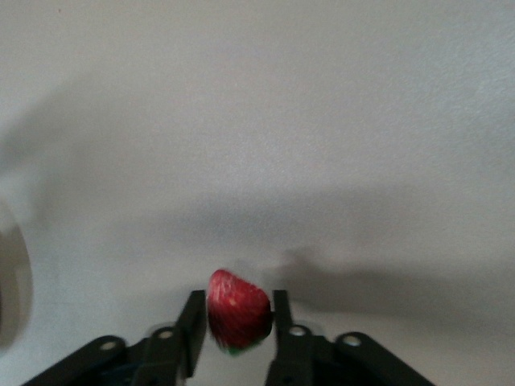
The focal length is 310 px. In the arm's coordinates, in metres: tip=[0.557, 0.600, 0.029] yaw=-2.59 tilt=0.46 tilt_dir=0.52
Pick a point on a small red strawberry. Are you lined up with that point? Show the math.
Small red strawberry: pixel (238, 305)
Where the gripper would land: (239, 307)
Offset right in the image ≈ 0.011 m
Offset up in the image ≈ 0.012 m
Image right, in the arm's axes = (cos(yaw), sin(yaw)) = (cos(-2.59), sin(-2.59)) = (-0.852, -0.524)
Image up, in the arm's axes = (-sin(yaw), cos(yaw)) = (0.524, -0.852)
Move = offset right × image right + offset up × image up = 0.011 × (-0.852, -0.524) + 0.012 × (0.524, -0.852) = (-0.003, -0.016) m
Goal = tip + move = (0.557, 0.600) + (-0.003, -0.016) = (0.554, 0.584) m
Length of the move = √((-0.003)² + (-0.016)²) = 0.016 m
Lined up (within 0.02 m)? 0.016 < 0.02, so yes
